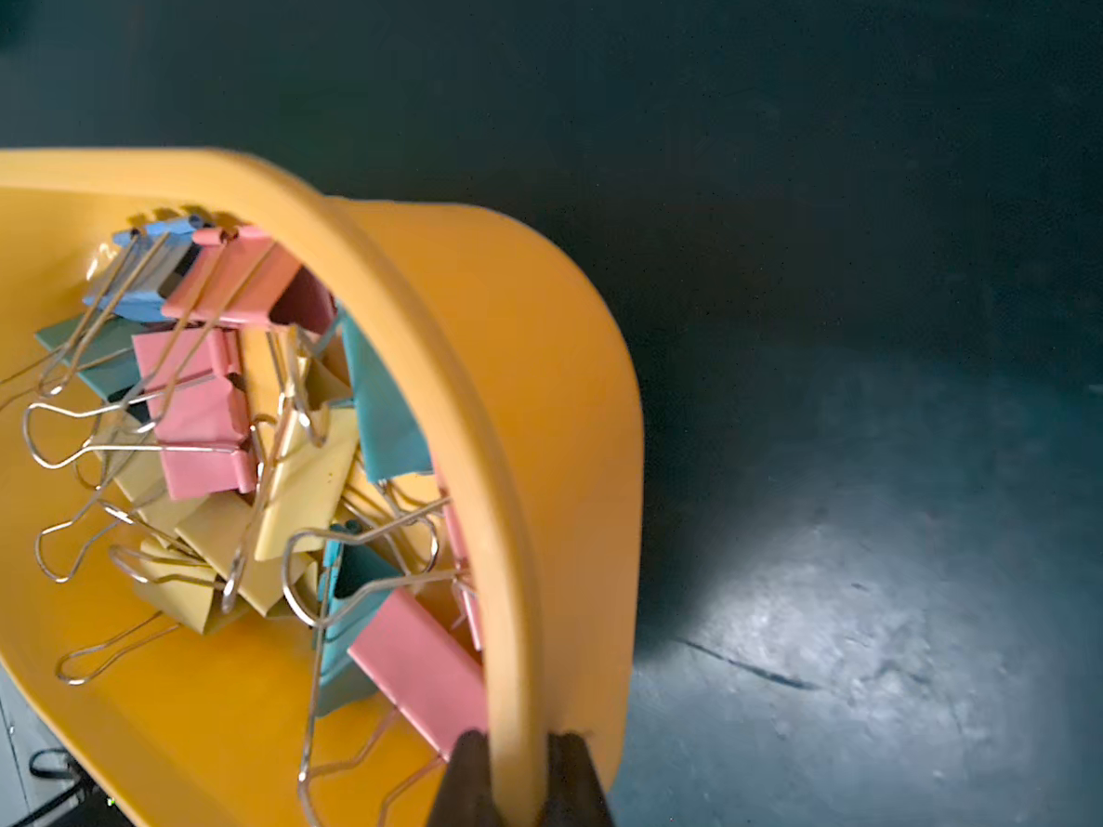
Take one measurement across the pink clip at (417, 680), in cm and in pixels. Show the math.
True size: about 2.0 cm
Edges: (393, 703), (457, 644)
Apparent size = sqrt((457 - 393)^2 + (703 - 644)^2) = 87 px
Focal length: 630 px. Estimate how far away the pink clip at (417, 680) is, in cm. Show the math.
Depth = focal length * true size / apparent size = 630 * 2.0 / 87 = 14.5 cm
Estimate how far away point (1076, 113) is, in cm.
10.3
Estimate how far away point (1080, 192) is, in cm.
10.5
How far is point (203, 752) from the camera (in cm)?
17.6
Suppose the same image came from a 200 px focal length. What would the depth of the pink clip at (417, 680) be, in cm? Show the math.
Depth = focal length * true size / apparent size = 200 * 2.0 / 87 = 4.6 cm
